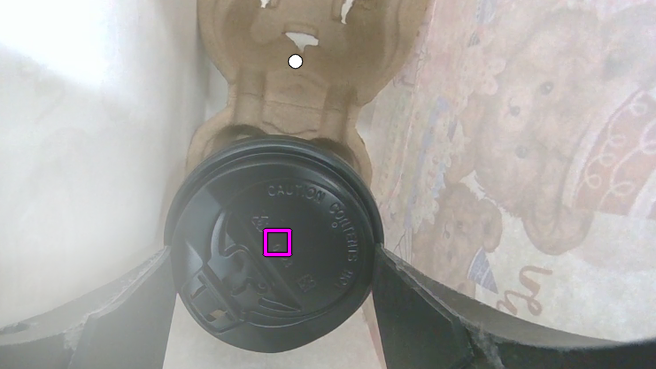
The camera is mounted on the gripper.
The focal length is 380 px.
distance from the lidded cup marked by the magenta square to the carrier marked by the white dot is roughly 0.076m
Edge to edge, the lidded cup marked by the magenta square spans 0.074m.
